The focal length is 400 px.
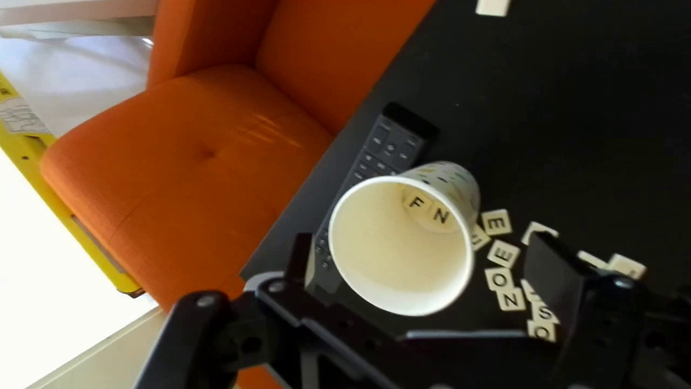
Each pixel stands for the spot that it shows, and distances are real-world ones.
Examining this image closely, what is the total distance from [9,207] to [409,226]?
726 millimetres

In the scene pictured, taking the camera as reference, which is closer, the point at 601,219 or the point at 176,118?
the point at 601,219

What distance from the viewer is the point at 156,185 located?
26.05 inches

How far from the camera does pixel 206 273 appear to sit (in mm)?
617

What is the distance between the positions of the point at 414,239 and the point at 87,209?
586 mm

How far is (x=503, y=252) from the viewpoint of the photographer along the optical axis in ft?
1.045

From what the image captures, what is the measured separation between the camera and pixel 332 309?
0.315 feet

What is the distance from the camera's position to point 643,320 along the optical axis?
104 mm

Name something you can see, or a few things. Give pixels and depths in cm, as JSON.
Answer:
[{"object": "pale speckled paper cup", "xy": [399, 243], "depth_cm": 29.0}, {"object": "loose cream-white square letter tiles", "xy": [500, 279], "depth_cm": 32.6}]

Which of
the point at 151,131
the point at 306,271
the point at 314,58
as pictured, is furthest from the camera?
the point at 314,58

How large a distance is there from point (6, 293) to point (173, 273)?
0.253 meters

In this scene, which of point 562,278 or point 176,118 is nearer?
point 562,278

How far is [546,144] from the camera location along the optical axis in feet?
0.928

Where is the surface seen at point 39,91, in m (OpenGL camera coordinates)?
(-0.636, 0.218, -0.816)

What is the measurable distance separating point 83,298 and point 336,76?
606mm

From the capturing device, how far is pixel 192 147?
0.711 metres

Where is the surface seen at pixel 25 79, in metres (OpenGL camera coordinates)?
(-0.669, 0.244, -0.821)

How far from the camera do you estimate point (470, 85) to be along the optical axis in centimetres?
29.4
